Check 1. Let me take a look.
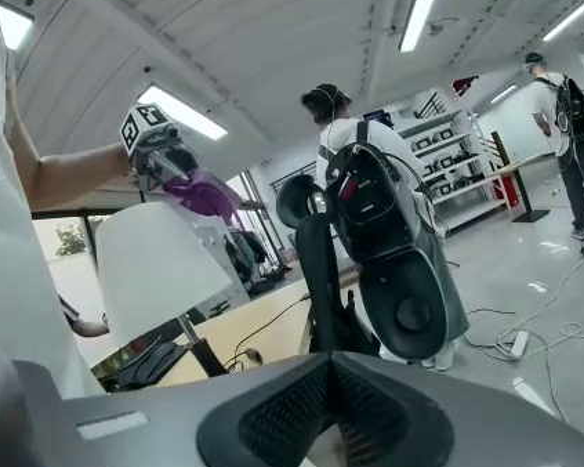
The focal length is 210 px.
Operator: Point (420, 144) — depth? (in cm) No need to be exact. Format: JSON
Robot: {"value_cm": 282}
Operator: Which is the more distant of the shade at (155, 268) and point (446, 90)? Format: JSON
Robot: {"value": "point (446, 90)"}
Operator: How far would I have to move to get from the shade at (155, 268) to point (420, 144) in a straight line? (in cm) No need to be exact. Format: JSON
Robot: {"value_cm": 369}
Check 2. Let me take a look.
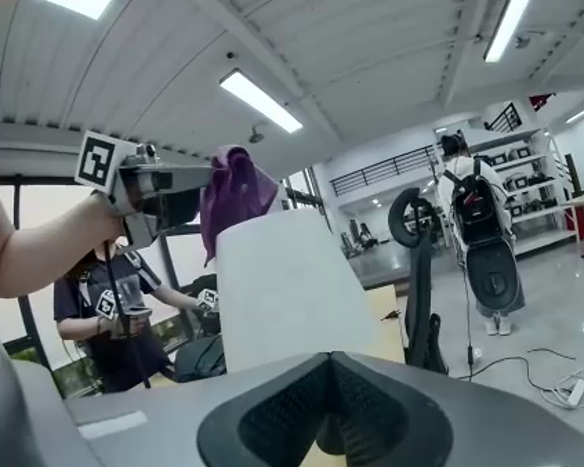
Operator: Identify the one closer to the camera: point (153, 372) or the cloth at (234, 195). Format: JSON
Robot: {"value": "cloth at (234, 195)"}
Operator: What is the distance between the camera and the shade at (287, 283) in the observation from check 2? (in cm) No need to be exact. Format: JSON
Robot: {"value_cm": 19}
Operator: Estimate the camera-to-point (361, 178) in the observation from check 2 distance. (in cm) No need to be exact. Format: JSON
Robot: {"value_cm": 512}
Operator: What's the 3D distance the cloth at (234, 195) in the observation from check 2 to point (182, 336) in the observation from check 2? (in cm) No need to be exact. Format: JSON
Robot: {"value_cm": 301}
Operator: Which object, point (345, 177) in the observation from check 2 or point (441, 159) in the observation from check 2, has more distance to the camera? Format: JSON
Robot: {"value": "point (345, 177) in the observation from check 2"}
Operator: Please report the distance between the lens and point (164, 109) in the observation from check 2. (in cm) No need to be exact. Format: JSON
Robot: {"value_cm": 197}
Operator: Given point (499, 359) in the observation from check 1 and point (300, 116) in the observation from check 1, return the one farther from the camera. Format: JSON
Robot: {"value": "point (300, 116) in the observation from check 1"}
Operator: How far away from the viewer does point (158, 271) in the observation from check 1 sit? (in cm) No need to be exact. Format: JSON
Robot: {"value_cm": 25}
